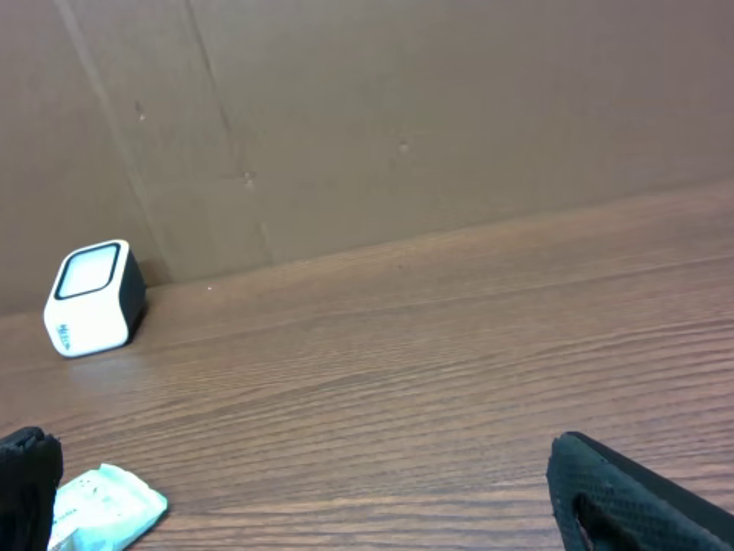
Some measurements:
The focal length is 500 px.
What left-right shift would put the TCP in line with the pale green tissue packet? No need to be exact.
13 centimeters left, more or less.

Vertically, in the gripper's view, how far is the pale green tissue packet from the jaws' center line? No need to be exact.
20 centimeters down in the wrist view.

How far ahead, along the approach direction, is the pale green tissue packet from the gripper fingers? No need to be exact.
The pale green tissue packet is 15 centimeters ahead.

